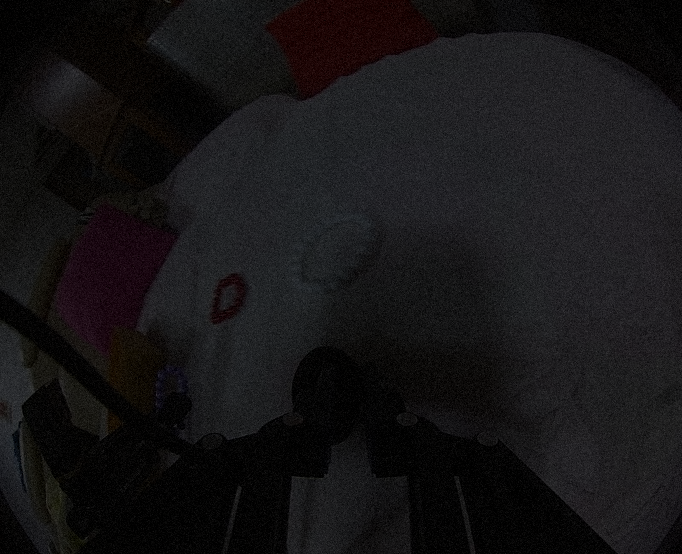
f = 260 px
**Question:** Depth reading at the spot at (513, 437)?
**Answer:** 83 mm

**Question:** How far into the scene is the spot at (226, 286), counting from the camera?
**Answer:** 252 mm

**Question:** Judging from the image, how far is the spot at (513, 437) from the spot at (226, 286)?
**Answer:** 267 mm

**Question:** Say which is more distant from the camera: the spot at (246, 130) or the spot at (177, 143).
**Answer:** the spot at (177, 143)

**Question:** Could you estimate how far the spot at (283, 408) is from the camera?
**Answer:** 155 mm

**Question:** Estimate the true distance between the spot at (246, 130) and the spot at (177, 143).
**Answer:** 518 mm

